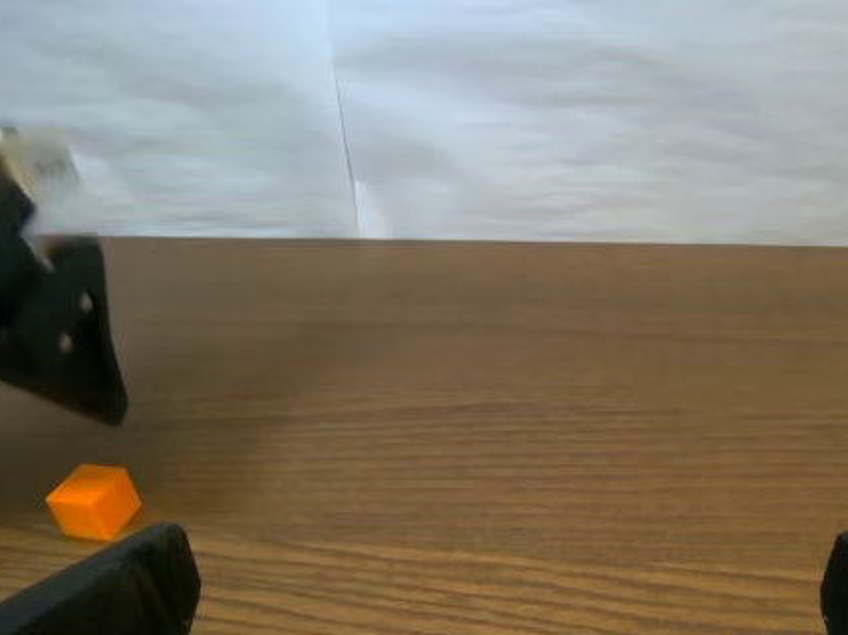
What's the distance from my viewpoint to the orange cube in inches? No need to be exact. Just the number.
12

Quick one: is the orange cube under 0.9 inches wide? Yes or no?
no

